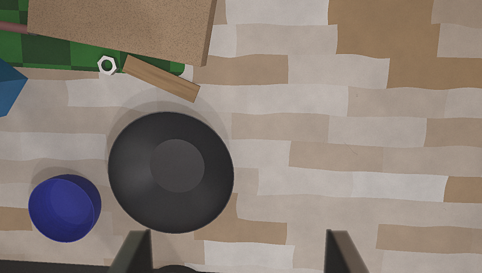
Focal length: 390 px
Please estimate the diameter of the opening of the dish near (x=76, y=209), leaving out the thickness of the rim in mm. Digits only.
77
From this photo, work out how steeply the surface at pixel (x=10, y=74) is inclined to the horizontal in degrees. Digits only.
90
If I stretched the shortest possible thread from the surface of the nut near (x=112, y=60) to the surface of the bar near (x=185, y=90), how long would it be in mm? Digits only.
5
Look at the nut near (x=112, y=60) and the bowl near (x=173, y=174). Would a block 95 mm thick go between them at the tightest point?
No.
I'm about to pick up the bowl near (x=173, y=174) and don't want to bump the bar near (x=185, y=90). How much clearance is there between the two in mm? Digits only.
26
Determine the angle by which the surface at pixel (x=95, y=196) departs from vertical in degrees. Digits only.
9
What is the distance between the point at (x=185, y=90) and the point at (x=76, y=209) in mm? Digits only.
206
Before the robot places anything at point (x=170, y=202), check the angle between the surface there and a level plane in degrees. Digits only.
34
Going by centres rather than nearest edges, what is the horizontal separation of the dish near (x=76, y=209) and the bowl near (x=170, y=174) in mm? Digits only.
138
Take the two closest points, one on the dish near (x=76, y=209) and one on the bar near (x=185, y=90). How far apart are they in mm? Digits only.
134
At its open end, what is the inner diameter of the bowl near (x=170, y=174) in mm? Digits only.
138
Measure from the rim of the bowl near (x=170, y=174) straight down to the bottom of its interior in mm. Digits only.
30
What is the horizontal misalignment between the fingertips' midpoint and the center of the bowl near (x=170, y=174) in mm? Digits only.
126
